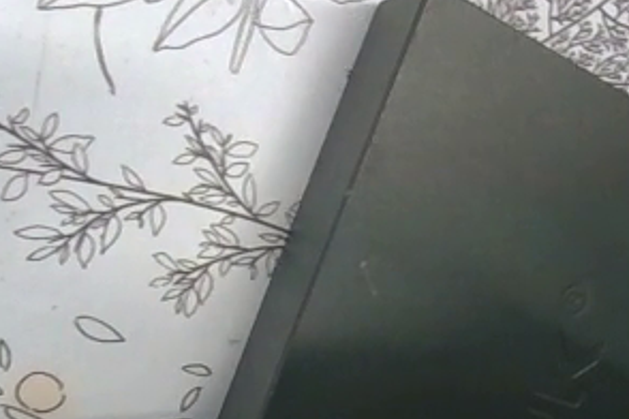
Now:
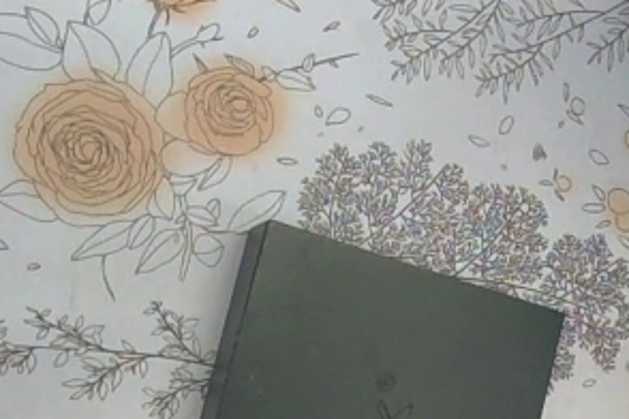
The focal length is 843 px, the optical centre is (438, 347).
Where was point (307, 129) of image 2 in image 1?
out of view
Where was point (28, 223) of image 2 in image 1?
out of view
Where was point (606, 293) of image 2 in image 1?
out of view
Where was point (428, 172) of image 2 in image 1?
out of view
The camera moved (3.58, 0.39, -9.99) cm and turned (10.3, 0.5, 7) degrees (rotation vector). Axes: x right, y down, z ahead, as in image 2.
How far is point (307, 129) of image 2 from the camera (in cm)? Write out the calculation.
Same point in image 1: out of view, so can't triangulate
Depth ≈ 25.9 cm
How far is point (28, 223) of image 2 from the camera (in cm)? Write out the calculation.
Same point in image 1: out of view, so can't triangulate
Depth ≈ 22.8 cm
